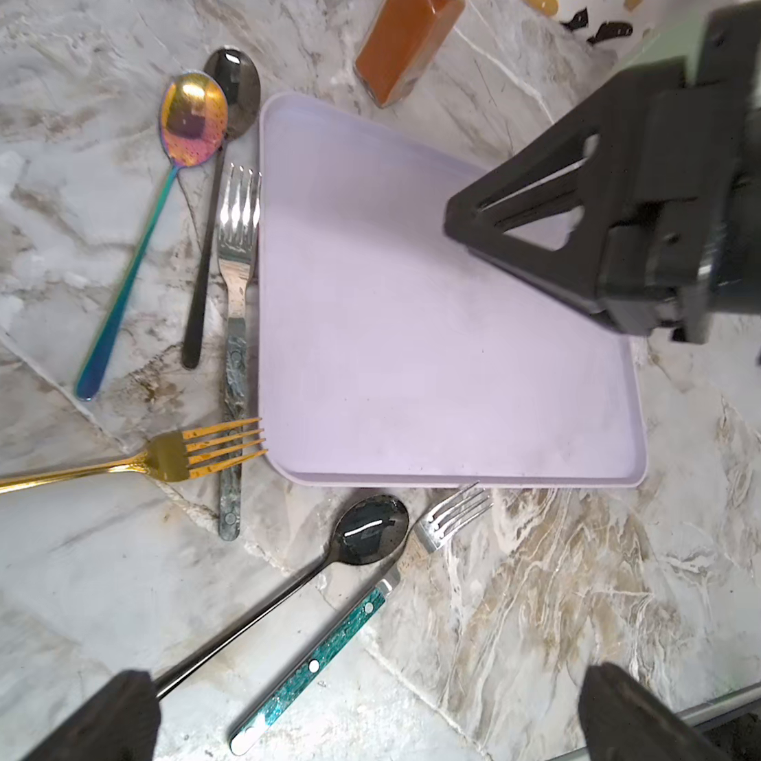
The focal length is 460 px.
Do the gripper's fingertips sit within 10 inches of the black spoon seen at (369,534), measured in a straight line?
yes

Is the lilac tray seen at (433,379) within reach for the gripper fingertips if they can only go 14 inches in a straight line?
yes

